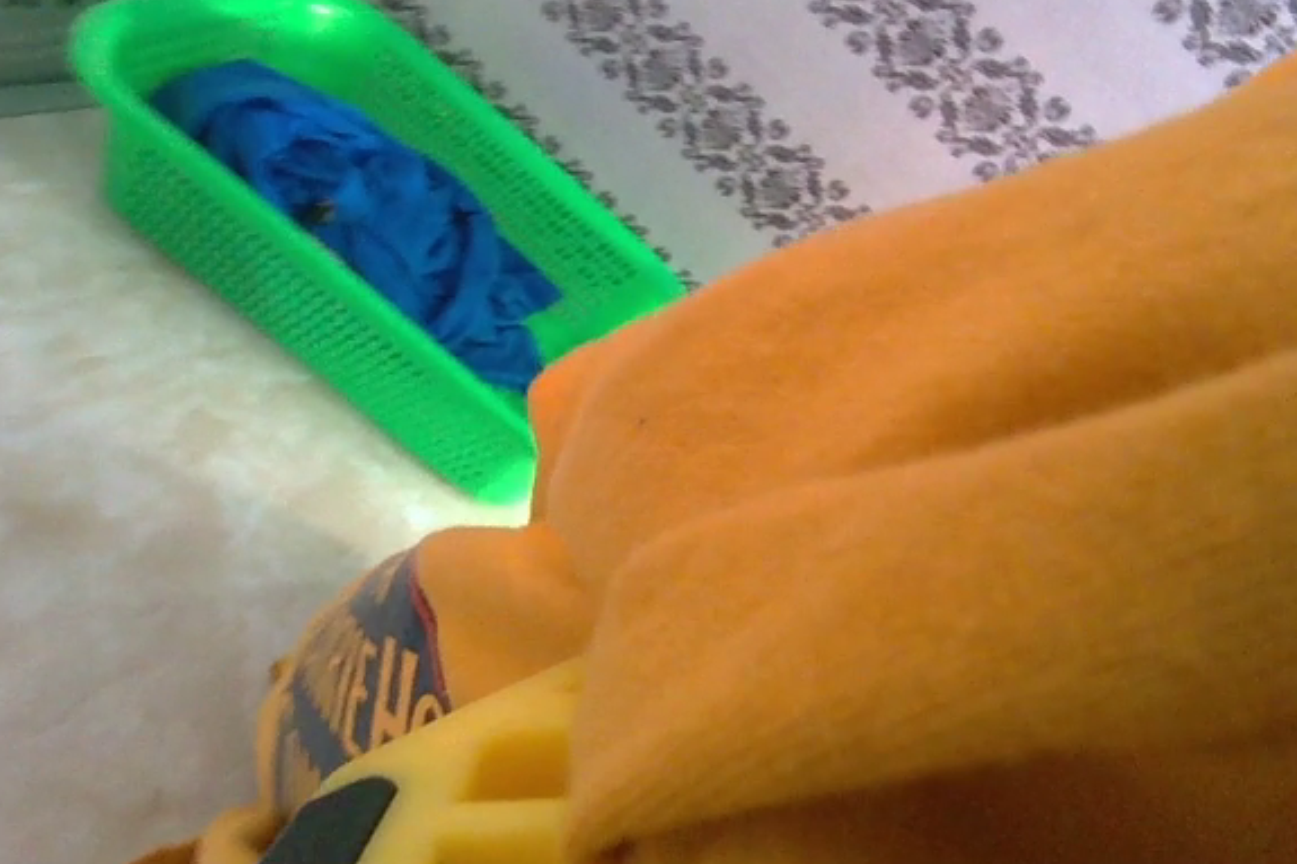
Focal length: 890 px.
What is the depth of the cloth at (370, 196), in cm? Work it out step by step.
Real size ≈ 25.6 cm
Edge pixels: (215, 68), (524, 324)
Size in pixels = √((524 − 215)² + (324 − 68)²) = 401 px
Distance from the camera = focal length × real size / size in pixels = 890 × 25.6 / 401 = 56.8 cm
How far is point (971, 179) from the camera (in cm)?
58.4
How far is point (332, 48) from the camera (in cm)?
61.8
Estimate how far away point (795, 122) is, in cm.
61.0
